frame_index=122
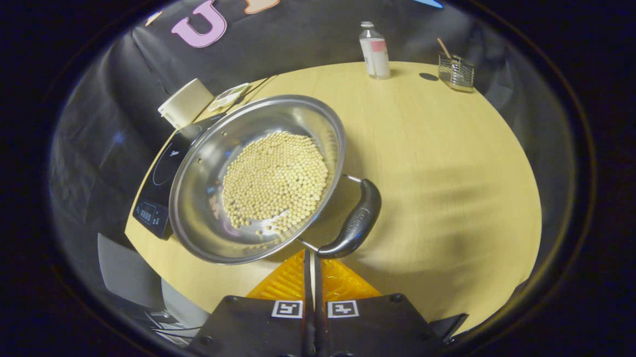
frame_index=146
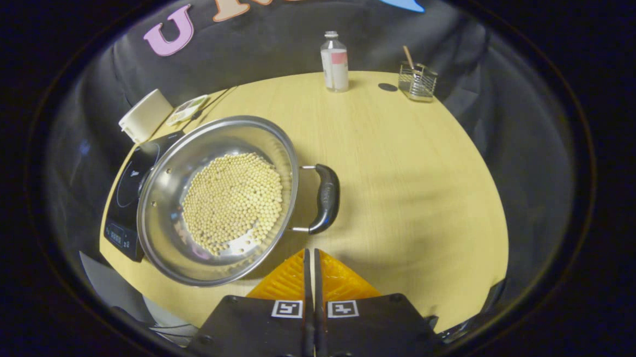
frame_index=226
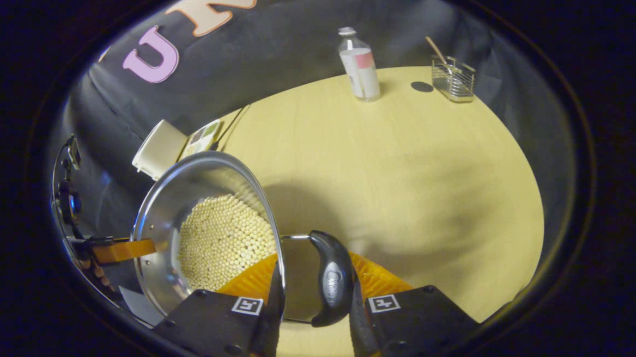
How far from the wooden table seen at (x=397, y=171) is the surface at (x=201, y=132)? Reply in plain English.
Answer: Around 59.7 centimeters, point to point.
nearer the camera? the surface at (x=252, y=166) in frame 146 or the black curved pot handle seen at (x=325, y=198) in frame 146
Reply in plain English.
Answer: The black curved pot handle seen at (x=325, y=198) in frame 146 sits closer.
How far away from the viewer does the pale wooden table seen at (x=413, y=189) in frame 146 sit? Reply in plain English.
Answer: It's about 22.7 centimeters away.
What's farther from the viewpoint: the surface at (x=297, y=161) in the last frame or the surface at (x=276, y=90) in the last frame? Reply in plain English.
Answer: The surface at (x=276, y=90) in the last frame.
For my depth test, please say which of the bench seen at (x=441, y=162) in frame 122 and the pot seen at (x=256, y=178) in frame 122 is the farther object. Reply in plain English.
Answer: The pot is the more distant one.
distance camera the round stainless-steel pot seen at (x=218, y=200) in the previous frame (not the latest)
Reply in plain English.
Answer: Looks like 24.4 centimeters.
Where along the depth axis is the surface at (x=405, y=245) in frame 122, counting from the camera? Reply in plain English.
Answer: 16.2 centimeters or so.
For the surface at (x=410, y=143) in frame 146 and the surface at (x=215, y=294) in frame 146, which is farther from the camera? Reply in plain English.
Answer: The surface at (x=410, y=143) in frame 146 lies farther out.
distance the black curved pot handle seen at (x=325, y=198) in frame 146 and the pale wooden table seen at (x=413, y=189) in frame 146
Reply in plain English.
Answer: I'd say 15.0 centimeters.
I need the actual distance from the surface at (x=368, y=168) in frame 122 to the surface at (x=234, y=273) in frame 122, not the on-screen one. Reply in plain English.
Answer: roughly 25.2 centimeters
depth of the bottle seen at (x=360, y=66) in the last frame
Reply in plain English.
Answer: 25.0 centimeters, roughly.
